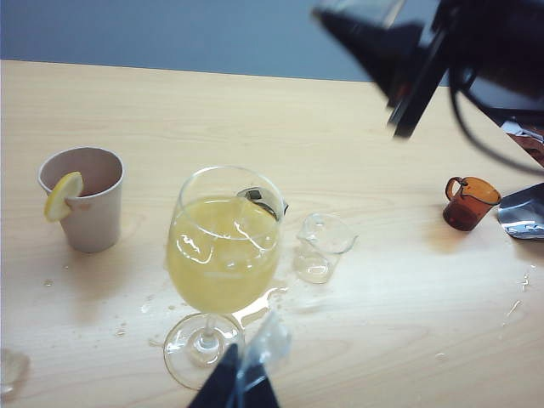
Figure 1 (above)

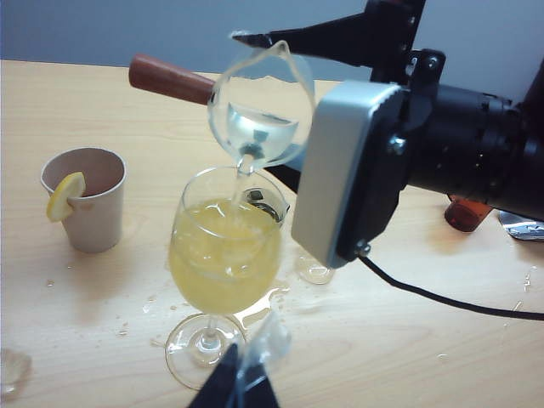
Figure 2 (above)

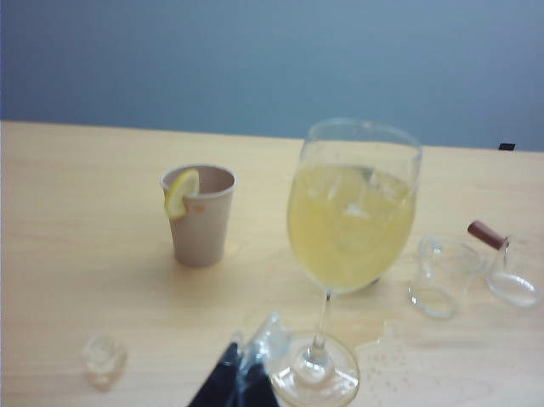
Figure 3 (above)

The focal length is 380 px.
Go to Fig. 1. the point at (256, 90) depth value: 755 millimetres
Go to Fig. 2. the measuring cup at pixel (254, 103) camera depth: 212 millimetres
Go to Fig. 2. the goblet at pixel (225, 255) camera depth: 240 millimetres
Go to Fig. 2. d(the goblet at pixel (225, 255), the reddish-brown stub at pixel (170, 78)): 108 millimetres
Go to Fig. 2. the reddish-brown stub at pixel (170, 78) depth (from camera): 216 millimetres
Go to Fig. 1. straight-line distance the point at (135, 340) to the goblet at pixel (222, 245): 187 millimetres
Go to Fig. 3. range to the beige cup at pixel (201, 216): 373 millimetres
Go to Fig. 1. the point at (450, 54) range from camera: 238 millimetres
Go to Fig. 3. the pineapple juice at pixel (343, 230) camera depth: 213 millimetres
